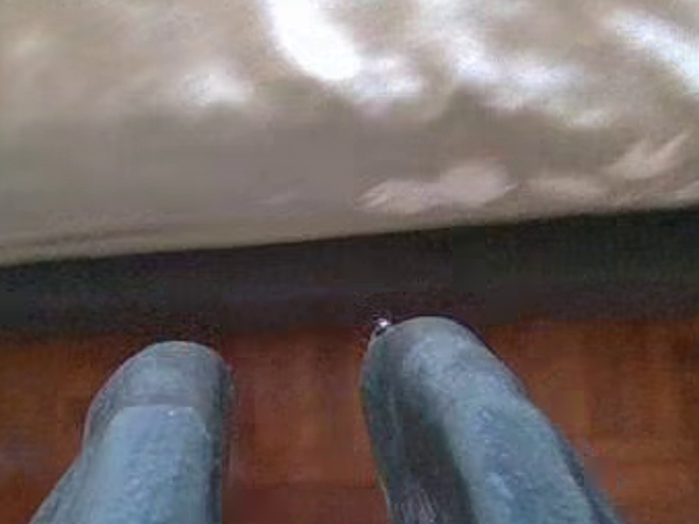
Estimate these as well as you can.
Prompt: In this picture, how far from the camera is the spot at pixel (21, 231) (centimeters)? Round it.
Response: ~40 cm.

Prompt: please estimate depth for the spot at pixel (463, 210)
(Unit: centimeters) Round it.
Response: ~43 cm.

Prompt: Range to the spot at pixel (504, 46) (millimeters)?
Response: ~349 mm.

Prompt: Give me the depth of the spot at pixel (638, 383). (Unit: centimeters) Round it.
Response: ~80 cm.

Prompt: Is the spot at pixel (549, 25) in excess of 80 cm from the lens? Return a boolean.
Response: False

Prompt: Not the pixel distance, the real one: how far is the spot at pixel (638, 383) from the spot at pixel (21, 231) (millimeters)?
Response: ~610 mm.

